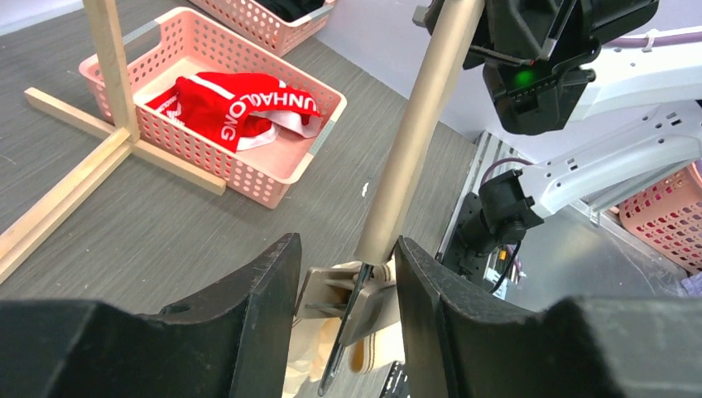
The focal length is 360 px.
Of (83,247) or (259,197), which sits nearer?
(83,247)

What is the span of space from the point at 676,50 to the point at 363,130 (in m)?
0.448

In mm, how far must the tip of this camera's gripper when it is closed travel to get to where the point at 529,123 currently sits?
242

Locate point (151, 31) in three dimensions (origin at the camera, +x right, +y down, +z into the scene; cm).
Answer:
(-28.5, -24.2, 50.7)

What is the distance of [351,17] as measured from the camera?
77.2cm

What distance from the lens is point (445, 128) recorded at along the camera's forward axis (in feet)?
2.515

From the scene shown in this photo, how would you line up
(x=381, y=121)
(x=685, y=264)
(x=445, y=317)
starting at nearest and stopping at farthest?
1. (x=445, y=317)
2. (x=381, y=121)
3. (x=685, y=264)

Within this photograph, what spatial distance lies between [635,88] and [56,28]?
2.498 feet

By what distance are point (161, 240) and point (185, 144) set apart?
12.4cm

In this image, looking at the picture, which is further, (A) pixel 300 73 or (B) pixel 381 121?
(B) pixel 381 121

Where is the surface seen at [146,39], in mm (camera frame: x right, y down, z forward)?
(-290, -230, 505)

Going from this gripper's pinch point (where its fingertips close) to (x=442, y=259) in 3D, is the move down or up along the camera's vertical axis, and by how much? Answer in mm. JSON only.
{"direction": "down", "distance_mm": 74}

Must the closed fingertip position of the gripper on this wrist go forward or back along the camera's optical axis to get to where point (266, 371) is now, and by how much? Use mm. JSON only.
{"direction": "back", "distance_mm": 60}

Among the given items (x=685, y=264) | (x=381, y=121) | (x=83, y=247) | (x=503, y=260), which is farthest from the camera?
(x=685, y=264)

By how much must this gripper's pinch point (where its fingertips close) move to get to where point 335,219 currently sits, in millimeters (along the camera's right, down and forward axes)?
(-20, 10, 393)

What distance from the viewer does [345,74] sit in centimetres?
74.5

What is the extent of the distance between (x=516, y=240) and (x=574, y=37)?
31.9 centimetres

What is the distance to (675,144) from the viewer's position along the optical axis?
0.386 meters

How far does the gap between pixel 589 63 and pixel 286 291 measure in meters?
0.322

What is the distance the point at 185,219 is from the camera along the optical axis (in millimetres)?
460

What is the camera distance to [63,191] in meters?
0.382

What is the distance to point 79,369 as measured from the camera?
0.107 ft

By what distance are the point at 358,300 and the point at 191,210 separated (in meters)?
0.402

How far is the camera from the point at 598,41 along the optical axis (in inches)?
10.47

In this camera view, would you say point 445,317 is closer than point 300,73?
Yes

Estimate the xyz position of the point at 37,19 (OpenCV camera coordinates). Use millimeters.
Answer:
(-481, -279, 545)

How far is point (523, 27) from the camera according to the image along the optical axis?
15.5 cm
